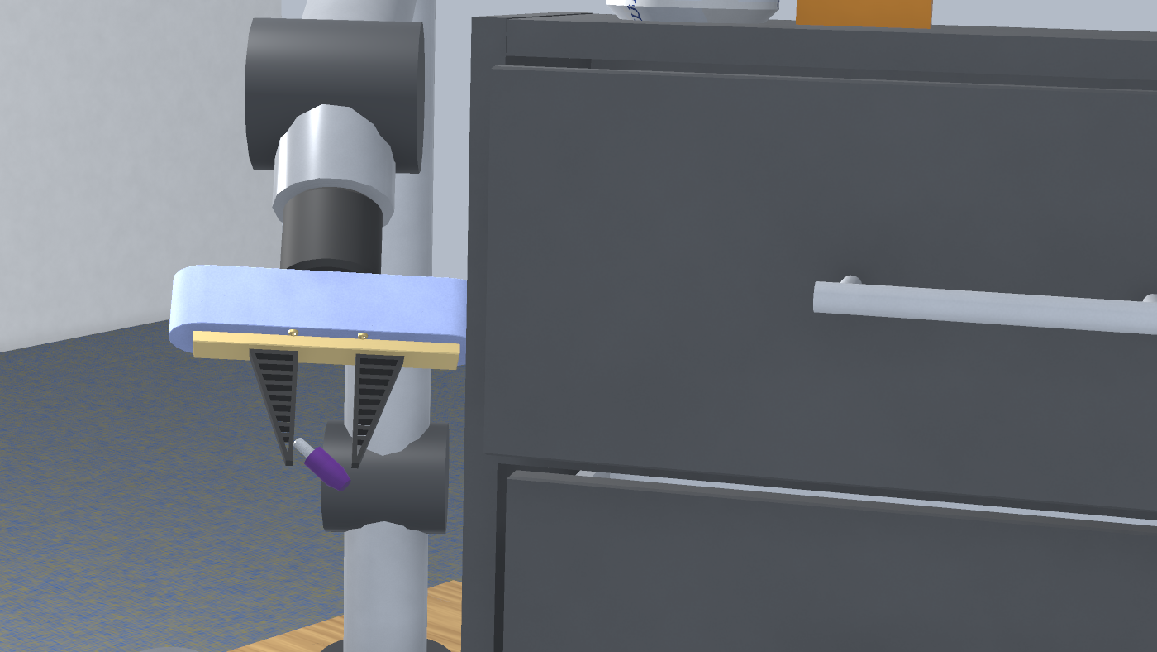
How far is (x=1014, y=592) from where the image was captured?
74.8 cm

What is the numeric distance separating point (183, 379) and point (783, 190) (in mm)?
4834

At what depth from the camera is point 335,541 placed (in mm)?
3908

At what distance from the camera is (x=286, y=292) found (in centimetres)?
94.7

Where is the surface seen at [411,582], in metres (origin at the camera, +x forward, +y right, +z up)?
(1.400, -0.122, -0.187)

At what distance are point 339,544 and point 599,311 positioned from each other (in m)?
3.23

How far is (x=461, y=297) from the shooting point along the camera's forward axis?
96.1 centimetres

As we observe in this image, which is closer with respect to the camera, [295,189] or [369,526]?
[295,189]

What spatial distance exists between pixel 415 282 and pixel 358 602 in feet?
1.64

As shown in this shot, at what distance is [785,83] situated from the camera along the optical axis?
700 mm

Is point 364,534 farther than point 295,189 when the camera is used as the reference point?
Yes

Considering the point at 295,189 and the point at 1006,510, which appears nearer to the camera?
the point at 1006,510

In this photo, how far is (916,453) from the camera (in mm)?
712

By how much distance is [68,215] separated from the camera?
19.208 ft

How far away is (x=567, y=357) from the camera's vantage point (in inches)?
29.01

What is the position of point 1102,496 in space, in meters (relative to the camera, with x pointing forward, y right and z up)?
(0.699, 0.191, -0.062)

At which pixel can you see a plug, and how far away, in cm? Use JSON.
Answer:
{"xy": [323, 465], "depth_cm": 92.3}

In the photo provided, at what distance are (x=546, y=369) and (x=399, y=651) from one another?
27.97 inches
